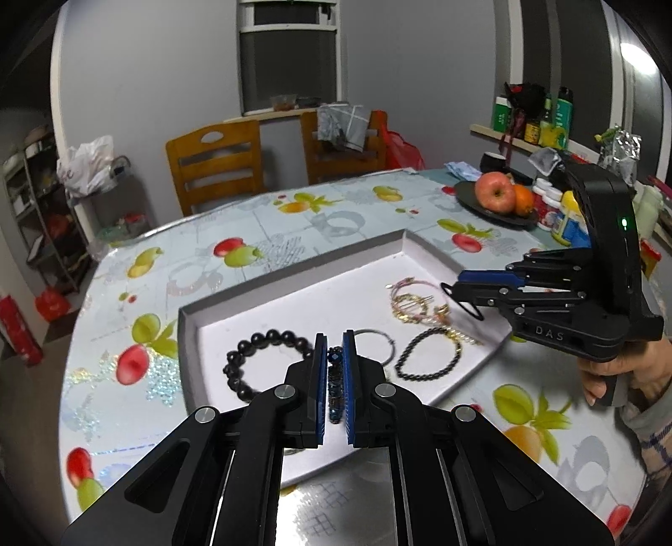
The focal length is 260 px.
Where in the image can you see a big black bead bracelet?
[256,361]

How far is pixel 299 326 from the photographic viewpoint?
256 mm

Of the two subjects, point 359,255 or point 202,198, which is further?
point 202,198

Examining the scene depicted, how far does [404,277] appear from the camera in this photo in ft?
1.021

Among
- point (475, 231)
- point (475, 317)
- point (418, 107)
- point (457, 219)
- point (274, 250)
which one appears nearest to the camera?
point (475, 317)

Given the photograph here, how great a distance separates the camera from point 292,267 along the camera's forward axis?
278mm

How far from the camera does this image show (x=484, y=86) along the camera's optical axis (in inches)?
28.41

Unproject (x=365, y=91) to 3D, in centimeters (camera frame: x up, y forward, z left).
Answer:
(100.0, 112.2, -15.4)

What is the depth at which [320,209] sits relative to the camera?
0.466 meters

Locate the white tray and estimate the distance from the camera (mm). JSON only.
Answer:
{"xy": [294, 294], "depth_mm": 291}

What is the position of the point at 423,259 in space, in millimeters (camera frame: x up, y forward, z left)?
(23, 320, -112)

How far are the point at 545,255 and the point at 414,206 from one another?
32.8 centimetres

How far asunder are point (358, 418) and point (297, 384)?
0.027 meters

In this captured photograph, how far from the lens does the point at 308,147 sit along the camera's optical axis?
41.46 inches

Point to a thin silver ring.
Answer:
(380, 347)

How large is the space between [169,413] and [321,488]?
0.148 meters

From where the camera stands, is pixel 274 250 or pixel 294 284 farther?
pixel 274 250

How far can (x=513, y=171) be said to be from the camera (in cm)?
66.4

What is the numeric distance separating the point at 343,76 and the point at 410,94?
383 millimetres

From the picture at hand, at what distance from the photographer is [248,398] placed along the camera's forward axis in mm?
184

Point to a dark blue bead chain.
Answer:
(335,387)

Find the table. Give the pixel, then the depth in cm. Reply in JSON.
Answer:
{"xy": [294, 219], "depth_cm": 43.9}

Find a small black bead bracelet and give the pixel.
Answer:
(424,353)
